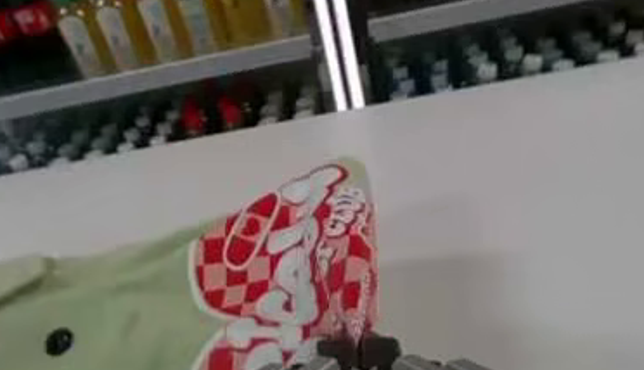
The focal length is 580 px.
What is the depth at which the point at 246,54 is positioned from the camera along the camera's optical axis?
3.359 feet

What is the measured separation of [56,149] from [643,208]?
1.198 m

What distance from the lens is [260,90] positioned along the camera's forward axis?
1.247 m

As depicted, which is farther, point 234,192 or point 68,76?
point 68,76

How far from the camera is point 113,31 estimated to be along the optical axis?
1035 mm

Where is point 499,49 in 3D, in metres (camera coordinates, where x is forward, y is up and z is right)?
(1.128, 0.264, 0.348)

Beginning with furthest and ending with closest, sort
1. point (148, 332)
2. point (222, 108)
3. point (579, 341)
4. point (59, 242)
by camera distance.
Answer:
1. point (222, 108)
2. point (59, 242)
3. point (148, 332)
4. point (579, 341)

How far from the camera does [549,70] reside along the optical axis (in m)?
1.054

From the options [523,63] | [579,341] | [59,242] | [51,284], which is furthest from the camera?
[523,63]

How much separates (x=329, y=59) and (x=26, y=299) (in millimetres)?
631

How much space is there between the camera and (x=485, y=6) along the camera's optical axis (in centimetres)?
96.7

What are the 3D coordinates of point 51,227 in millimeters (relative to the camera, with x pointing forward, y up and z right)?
(455, -34, -212)

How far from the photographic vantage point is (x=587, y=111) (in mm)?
429

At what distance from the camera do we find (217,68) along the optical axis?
103.9 cm

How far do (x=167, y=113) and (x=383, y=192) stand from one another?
96.7cm

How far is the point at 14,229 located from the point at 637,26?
1.125 meters

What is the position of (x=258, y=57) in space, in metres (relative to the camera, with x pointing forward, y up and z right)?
(1.026, 0.220, -0.109)

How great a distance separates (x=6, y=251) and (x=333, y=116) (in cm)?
28.4

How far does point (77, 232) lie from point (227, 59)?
641 millimetres

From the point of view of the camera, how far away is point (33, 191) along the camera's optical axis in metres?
0.521

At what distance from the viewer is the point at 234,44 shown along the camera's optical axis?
3.441 feet

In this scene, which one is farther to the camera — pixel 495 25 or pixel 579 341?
pixel 495 25
